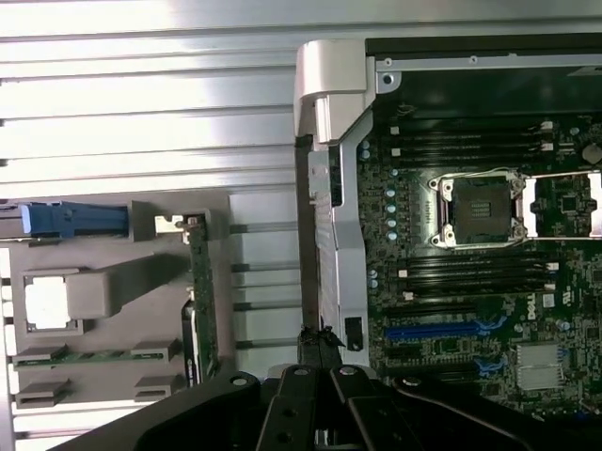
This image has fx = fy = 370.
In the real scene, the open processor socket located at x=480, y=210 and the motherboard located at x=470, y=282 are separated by 7.1 cm, point to point.
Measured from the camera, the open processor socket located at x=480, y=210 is 36.2 cm away.
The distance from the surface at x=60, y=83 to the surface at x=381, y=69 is 33.2 cm.
